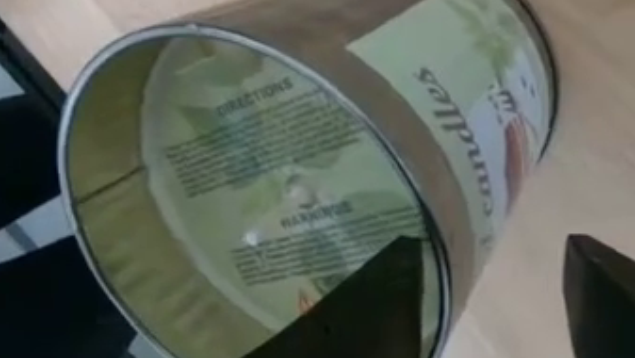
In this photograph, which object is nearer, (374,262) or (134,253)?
(374,262)

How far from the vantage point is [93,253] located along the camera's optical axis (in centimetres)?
12.9

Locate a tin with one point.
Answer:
(315, 208)

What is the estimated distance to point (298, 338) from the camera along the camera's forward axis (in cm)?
7.1

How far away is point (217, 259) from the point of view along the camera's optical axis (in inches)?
5.53

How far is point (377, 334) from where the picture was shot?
0.229 feet

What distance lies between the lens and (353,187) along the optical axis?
0.389 ft

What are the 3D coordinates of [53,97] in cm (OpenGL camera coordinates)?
(-10.2, 3.3, -26.2)

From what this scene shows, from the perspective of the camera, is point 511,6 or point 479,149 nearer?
point 479,149

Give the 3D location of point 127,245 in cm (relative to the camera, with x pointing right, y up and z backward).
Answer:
(-3.8, -1.3, -13.4)

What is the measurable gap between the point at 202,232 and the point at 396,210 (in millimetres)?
47

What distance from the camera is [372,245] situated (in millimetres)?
119

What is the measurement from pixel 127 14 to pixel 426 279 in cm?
16.6

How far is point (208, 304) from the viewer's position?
13.9 cm

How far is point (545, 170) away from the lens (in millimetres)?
167

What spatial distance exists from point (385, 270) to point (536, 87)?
0.074 metres

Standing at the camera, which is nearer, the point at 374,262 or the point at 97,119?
the point at 374,262
